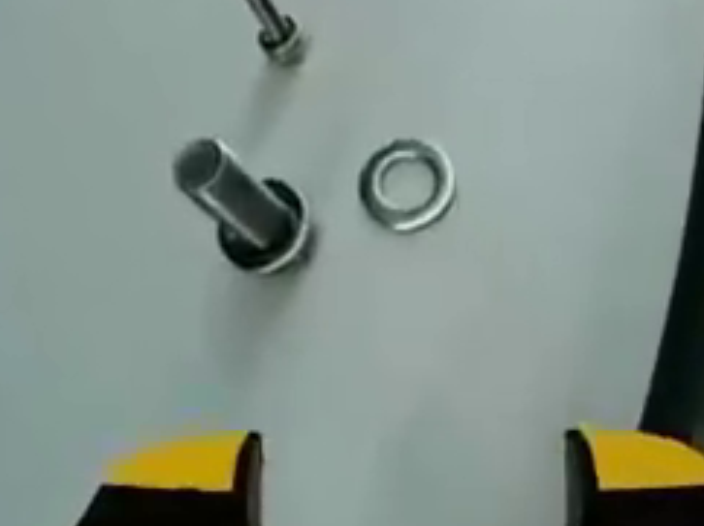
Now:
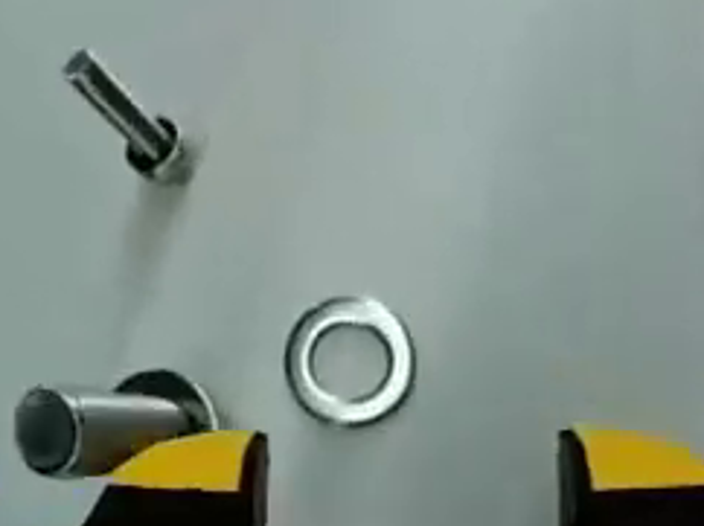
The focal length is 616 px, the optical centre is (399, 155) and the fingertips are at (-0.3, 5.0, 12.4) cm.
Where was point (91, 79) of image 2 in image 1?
out of view
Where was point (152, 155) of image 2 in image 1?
[277, 39]
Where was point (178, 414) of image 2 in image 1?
[284, 213]
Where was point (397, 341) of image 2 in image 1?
[445, 169]
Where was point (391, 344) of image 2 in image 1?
[440, 171]
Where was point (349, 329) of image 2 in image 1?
[410, 162]
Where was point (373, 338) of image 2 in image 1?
[428, 168]
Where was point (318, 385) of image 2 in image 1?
[385, 197]
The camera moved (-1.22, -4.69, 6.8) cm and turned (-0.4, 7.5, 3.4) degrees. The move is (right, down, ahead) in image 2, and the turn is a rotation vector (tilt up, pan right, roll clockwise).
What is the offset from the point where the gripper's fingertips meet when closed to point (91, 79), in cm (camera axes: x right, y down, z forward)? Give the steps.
In image 1: out of view, so can't triangulate
Depth by eye ≈ 14.0 cm
Right of the camera ≈ -7.7 cm
Down from the camera ≈ -1.9 cm
Offset = (right, down, depth) - fingertips = (-7.7, -1.9, 14.0) - (-0.3, 5.0, 12.4) = (-7.4, -6.9, 1.6) cm
If I closed now, would that point be between the fingertips? no
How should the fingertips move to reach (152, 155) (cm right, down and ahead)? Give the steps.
In image 1: (277, 39)
Lens distortion: significant, but it mostly cancels in the depth
With the camera's turn undone = (277, 39) rotated by (0.4, -7.5, -3.4) degrees = (183, 40)
Shift in y = 40 - 155 = -115 px
Pixels from centre = 40 - 155 = -115 px
Depth = (focal length × move down - pixels from centre × move ahead) / shift = (616 × (-4.69) - (-115) × 6.8) / (-115) = (-2889.04 - (-782)) / (-115) = -2107.04 / (-115) = 18.3 cm
Right of the camera ≈ -7.8 cm
Down from the camera ≈ 0.0 cm
Offset = (right, down, depth) - fingertips = (-7.8, 0.0, 18.3) - (-0.3, 5.0, 12.4) = (-7.5, -5.0, 5.9) cm
If I closed now, would that point be between the fingertips? no
